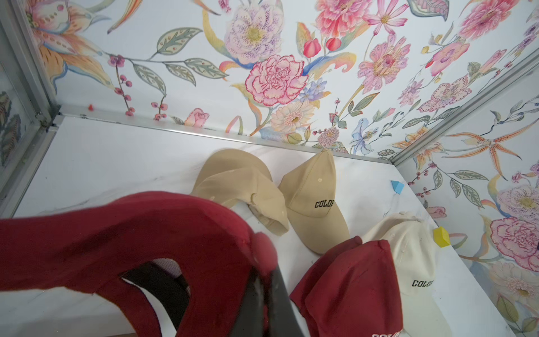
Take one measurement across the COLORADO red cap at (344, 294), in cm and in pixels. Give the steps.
True size ~ 13.8 cm
Edges: (304, 300), (398, 287)
Size in the image = sqrt((398 - 304)**2 + (300 - 287)**2) = 95 px
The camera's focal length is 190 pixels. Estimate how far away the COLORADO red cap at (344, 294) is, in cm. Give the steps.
Distance = focal length * true size / size in the image = 190 * 13.8 / 95 = 27.6 cm
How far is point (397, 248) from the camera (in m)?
0.410
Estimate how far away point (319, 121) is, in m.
0.612
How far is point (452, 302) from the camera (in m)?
0.512
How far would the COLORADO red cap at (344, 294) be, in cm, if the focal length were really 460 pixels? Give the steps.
Distance = focal length * true size / size in the image = 460 * 13.8 / 95 = 66.8 cm
